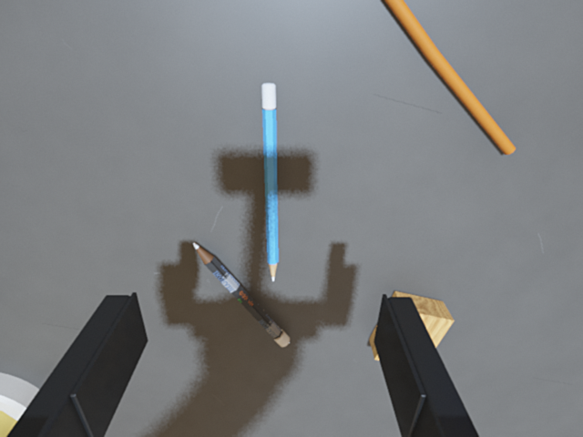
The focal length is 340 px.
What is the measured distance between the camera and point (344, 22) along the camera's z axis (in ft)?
0.552

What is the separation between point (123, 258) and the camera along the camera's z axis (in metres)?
0.234

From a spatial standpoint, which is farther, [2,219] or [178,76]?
[2,219]

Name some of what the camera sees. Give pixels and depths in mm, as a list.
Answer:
- pencil (271, 173): 198 mm

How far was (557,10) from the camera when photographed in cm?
16.7

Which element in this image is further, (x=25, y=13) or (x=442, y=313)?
(x=442, y=313)

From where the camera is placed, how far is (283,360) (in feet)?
0.936

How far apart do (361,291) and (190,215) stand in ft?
0.438

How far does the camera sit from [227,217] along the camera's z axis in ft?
0.720

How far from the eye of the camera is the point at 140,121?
0.190 m

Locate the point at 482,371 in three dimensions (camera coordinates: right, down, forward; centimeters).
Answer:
(16.6, 13.4, 29.5)

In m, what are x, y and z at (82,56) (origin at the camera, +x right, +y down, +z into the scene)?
(-0.108, -0.083, 0.174)

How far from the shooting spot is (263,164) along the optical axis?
203mm

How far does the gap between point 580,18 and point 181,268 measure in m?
0.269

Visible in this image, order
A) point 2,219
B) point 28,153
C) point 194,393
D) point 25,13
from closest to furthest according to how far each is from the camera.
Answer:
point 25,13, point 28,153, point 2,219, point 194,393

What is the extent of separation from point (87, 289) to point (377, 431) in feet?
0.973

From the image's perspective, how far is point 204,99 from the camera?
0.607 feet

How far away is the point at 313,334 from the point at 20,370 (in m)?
0.252
